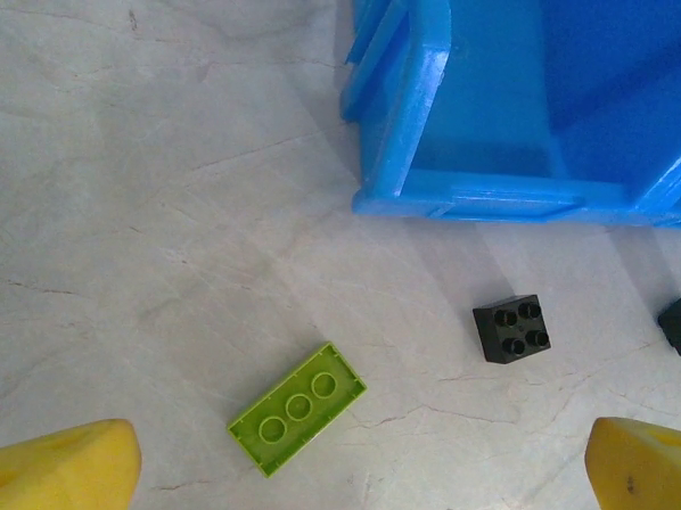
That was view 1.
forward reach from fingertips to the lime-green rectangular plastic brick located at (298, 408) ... 9.9 cm.
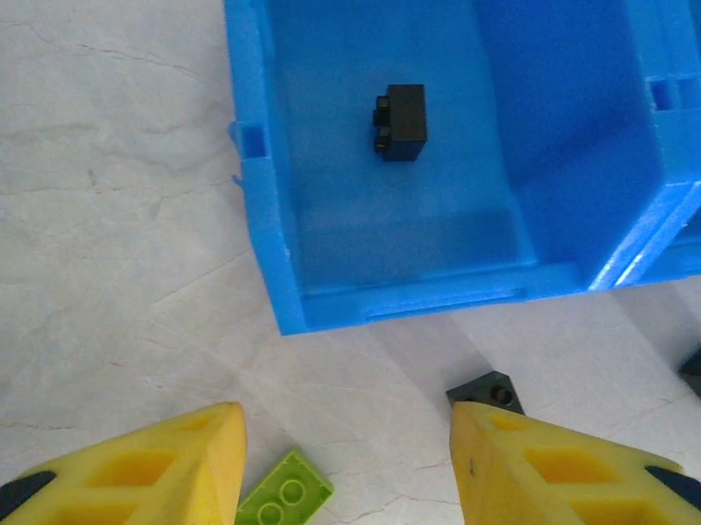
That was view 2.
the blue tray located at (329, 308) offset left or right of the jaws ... Left: 0.7 cm.
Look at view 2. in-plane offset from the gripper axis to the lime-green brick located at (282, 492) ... Left: 3.3 cm, down: 13.4 cm.
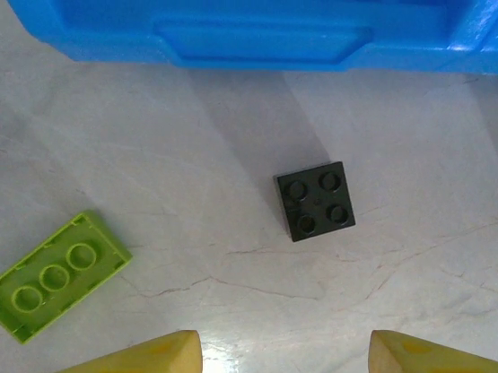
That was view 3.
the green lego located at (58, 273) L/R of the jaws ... Left.
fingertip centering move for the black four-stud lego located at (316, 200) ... Right: 1.6 cm, up: 0.6 cm.
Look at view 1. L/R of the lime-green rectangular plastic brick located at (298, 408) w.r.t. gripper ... Left.
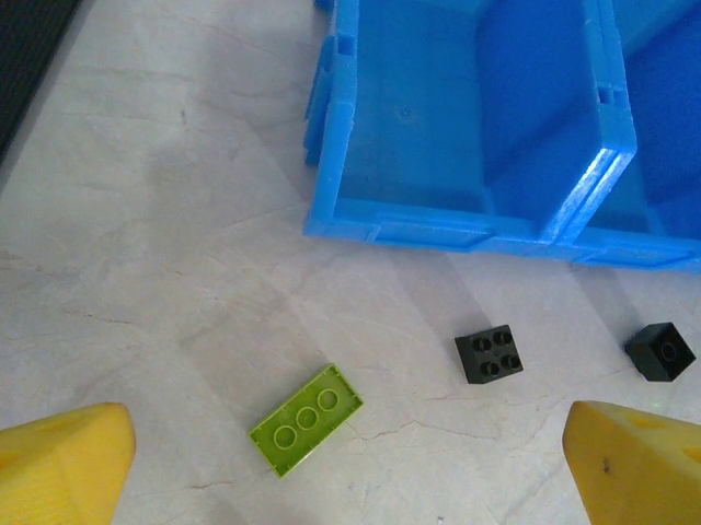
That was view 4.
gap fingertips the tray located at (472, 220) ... 19.0 cm.
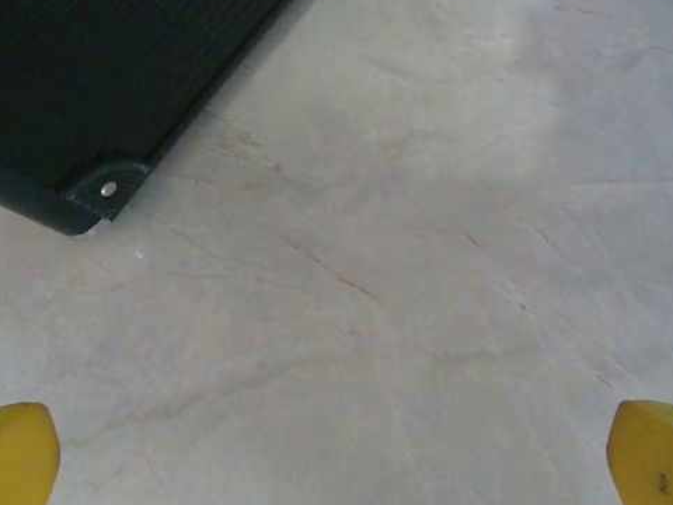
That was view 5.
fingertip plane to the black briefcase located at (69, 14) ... 8.8 cm.
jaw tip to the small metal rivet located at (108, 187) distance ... 13.4 cm.
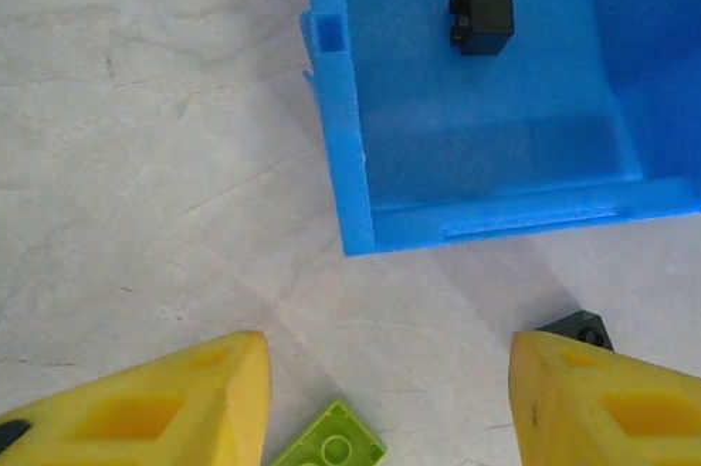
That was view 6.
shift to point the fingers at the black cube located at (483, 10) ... Right: 4.4 cm, up: 2.0 cm.
